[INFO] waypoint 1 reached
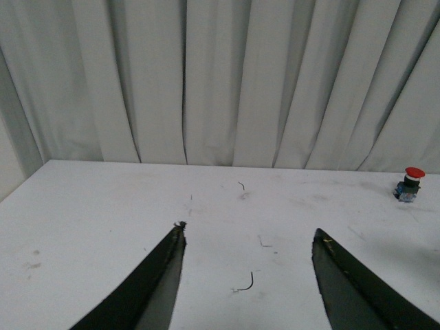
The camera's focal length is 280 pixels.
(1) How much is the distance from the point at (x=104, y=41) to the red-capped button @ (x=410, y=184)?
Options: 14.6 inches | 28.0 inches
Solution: 28.0 inches
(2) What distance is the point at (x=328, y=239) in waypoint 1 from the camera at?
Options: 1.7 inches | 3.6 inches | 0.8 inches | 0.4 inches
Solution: 3.6 inches
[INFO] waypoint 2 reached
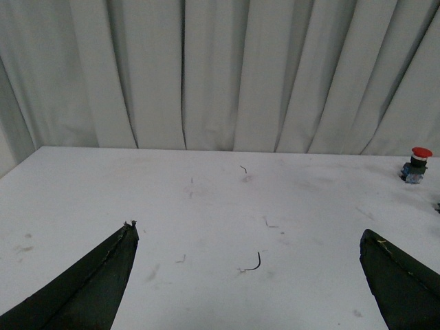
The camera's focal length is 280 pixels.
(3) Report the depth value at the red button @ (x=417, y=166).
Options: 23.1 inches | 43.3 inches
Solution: 23.1 inches
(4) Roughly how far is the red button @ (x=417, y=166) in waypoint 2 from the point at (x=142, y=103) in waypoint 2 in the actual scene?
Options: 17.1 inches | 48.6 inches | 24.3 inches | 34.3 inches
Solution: 24.3 inches
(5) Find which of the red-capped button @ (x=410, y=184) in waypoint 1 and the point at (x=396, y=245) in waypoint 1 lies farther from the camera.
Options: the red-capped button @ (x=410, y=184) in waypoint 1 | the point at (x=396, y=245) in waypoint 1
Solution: the red-capped button @ (x=410, y=184) in waypoint 1
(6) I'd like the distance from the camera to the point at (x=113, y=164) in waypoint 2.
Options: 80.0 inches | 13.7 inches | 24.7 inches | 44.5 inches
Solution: 24.7 inches
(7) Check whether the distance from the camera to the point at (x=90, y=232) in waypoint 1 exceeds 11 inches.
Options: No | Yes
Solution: Yes
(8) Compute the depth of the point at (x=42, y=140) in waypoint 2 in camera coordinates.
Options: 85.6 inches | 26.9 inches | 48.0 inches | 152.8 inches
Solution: 26.9 inches
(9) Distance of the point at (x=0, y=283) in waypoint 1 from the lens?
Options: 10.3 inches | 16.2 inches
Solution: 16.2 inches
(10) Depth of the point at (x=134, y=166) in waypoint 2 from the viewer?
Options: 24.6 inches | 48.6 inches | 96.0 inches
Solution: 24.6 inches
